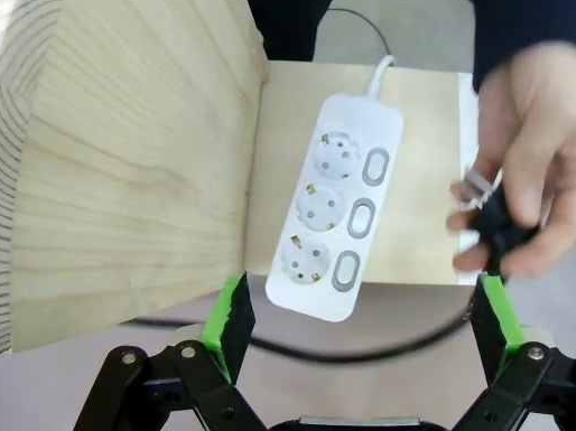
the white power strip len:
17.4 centimetres
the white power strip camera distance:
31.2 centimetres
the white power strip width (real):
6.7 centimetres
